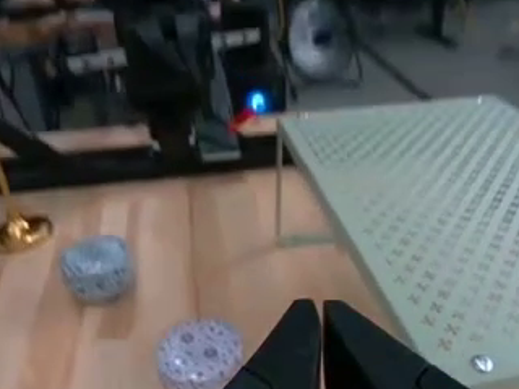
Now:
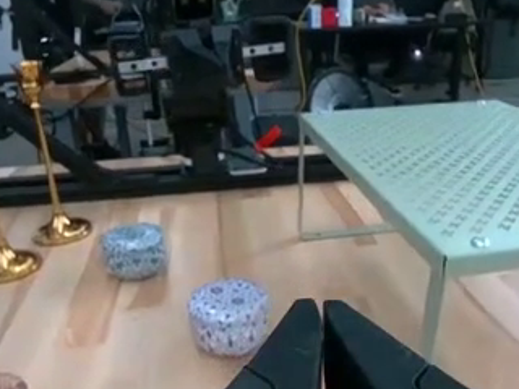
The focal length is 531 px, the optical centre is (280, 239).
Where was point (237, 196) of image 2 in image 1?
[210, 184]
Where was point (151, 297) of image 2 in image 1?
[118, 326]
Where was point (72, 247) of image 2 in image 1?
[31, 255]
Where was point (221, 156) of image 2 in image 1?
[192, 140]
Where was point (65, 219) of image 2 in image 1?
[22, 221]
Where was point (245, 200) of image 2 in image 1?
[219, 189]
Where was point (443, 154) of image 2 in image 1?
[437, 194]
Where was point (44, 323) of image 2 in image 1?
[2, 362]
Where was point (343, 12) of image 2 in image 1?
out of view
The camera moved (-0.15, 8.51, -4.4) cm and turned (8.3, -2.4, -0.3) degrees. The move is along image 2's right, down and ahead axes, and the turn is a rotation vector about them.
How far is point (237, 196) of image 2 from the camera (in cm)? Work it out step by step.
Same point in image 1: (210, 184)
Lens distortion: small
Corrected for the turn = (210, 184) rotated by (-8.3, 2.4, 0.3) degrees = (233, 261)
Shift in y = 261 − 196 = 65 px
Pixels from centre = 261 − 239 = 22 px
Depth = (focal length × move down − pixels from centre × move ahead) ÷ shift = (531 × 8.51 − 22 × (-4.4)) ÷ 65 = (4518.81 − (-96.8)) ÷ 65 = 4615.61 ÷ 65 = 71.0 cm
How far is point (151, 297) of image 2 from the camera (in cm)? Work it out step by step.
Same point in image 1: (118, 326)
Lens distortion: small
Corrected for the turn = (118, 326) rotated by (-8.3, 2.4, 0.3) degrees = (136, 405)
Shift in y = 405 − 297 = 108 px
Pixels from centre = 405 − 239 = 166 px
Depth = (focal length × move down − pixels from centre × move ahead) ÷ shift = (531 × 8.51 − 166 × (-4.4)) ÷ 108 = (4518.81 − (-730.4)) ÷ 108 = 5249.21 ÷ 108 = 48.6 cm
